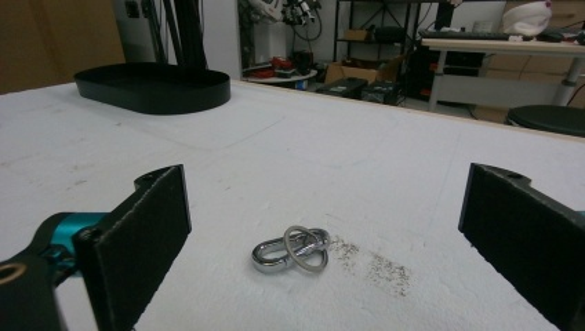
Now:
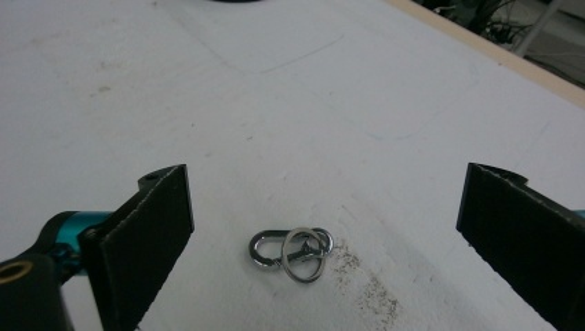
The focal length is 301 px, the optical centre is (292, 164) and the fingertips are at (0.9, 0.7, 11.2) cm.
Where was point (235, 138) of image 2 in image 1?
[214, 191]
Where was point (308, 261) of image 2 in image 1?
[312, 254]
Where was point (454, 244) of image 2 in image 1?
[431, 217]
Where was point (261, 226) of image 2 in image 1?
[258, 243]
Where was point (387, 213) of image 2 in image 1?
[365, 210]
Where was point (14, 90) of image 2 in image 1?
out of view
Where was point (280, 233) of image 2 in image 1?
[278, 242]
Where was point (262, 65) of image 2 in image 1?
[225, 143]
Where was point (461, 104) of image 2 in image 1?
[392, 136]
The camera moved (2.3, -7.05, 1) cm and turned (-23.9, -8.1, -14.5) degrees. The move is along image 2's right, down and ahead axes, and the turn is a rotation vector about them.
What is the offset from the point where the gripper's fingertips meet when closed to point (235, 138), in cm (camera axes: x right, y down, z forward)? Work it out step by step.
In image 1: (214, 191)
Lens distortion: small
Without the rotation = (214, 191) rotated by (23.9, 8.1, 14.5) degrees = (267, 48)
Shift in y = 48 - 138 = -90 px
Pixels from centre = 48 - 164 = -116 px
Depth = (focal length · move down - pixels from centre · move ahead) / shift = (301 · (-7.05) - (-116) · 1) / (-90) = (-2122.05 - (-116)) / (-90) = -2006.05 / (-90) = 22.3 cm
Right of the camera = (x - centre x) · depth / focal length = (235 - 292) · 22.3 / 301 = -4.2 cm
Down from the camera = (y - centre y) · depth / focal length = (138 - 164) · 22.3 / 301 = -1.9 cm
Offset = (right, down, depth) - fingertips = (-4.2, -1.9, 22.3) - (0.9, 0.7, 11.2) = (-5.1, -2.6, 11.1) cm
Between the fingers? no
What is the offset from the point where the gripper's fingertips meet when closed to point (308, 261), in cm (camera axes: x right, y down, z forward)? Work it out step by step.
In image 1: (312, 254)
Lens distortion: small
Without the rotation = (312, 254) rotated by (23.9, 8.1, 14.5) degrees = (347, 135)
Shift in y = 135 - 261 = -126 px
Pixels from centre = 135 - 164 = -29 px
Depth = (focal length · move down - pixels from centre · move ahead) / shift = (301 · (-7.05) - (-29) · 1) / (-126) = (-2122.05 - (-29)) / (-126) = -2093.05 / (-126) = 16.6 cm
Right of the camera = (x - centre x) · depth / focal length = (308 - 292) · 16.6 / 301 = 0.9 cm
Down from the camera = (y - centre y) · depth / focal length = (261 - 164) · 16.6 / 301 = 5.3 cm
Offset = (right, down, depth) - fingertips = (0.9, 5.3, 16.6) - (0.9, 0.7, 11.2) = (0.0, 4.6, 5.4) cm
Between the fingers? no
